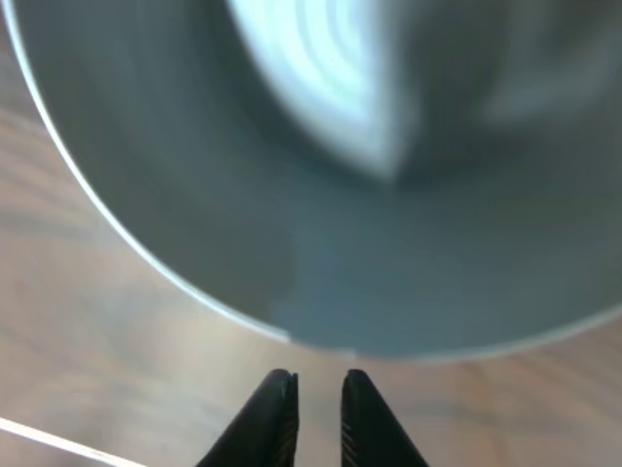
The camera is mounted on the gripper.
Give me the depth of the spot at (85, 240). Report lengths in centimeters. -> about 17.3 centimeters
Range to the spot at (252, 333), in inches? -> about 7.5 inches
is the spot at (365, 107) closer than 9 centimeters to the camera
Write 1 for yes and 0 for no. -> 0
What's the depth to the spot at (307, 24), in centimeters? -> about 12.8 centimeters
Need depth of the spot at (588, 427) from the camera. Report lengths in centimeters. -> about 20.0 centimeters
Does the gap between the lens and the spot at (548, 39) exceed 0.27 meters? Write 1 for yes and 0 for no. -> 0
